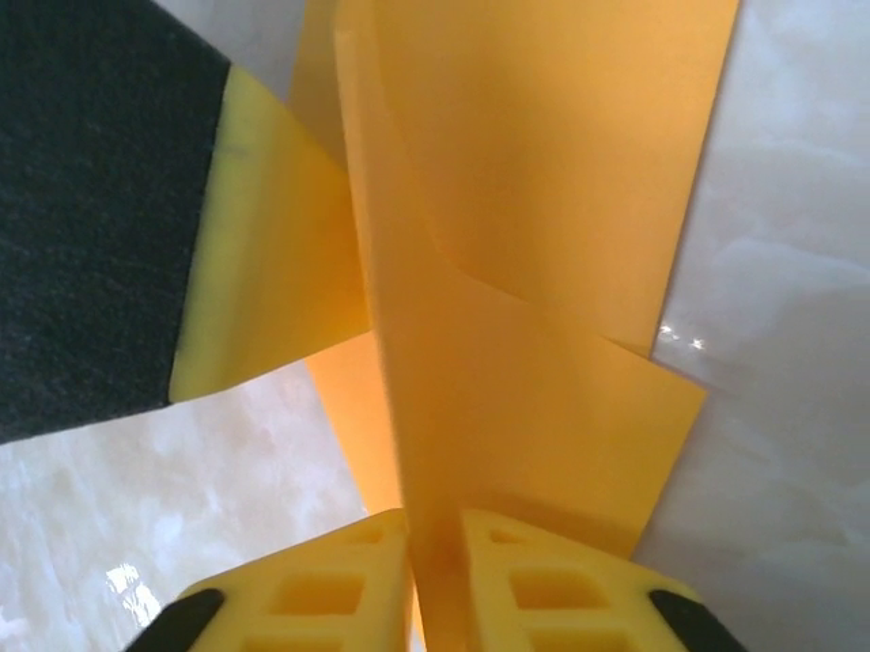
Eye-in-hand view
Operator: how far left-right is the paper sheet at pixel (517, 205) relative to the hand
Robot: 1.4 cm right
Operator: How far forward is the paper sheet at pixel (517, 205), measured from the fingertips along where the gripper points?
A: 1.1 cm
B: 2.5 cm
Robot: B
